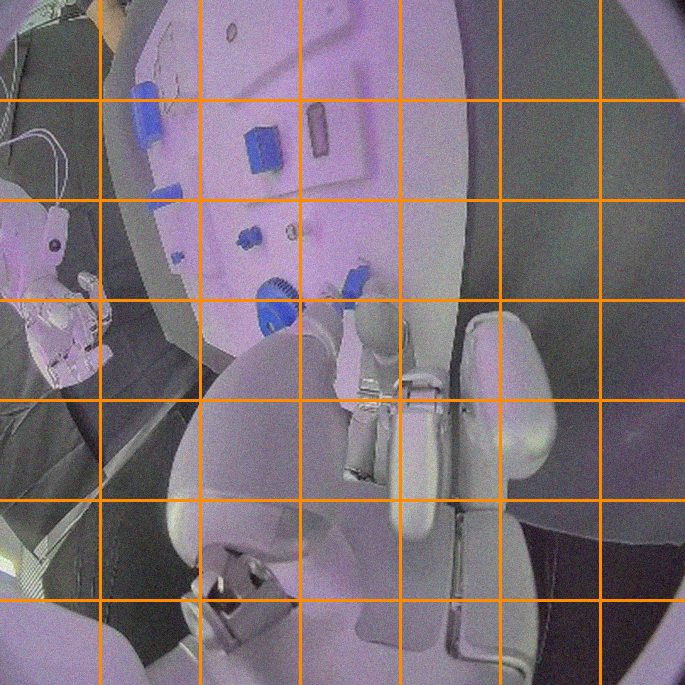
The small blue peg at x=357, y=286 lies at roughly 13 centimeters from the camera.
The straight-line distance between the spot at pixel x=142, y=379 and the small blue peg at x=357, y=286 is 150 centimeters.
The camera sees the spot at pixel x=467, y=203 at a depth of 10 centimeters.
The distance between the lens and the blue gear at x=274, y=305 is 19 centimeters.
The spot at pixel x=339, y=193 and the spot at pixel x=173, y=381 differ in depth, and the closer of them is the spot at pixel x=339, y=193.
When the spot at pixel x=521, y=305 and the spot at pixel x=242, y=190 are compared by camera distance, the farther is the spot at pixel x=242, y=190.
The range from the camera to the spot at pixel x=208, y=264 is 22 centimeters.
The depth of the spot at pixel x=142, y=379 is 103 centimeters.
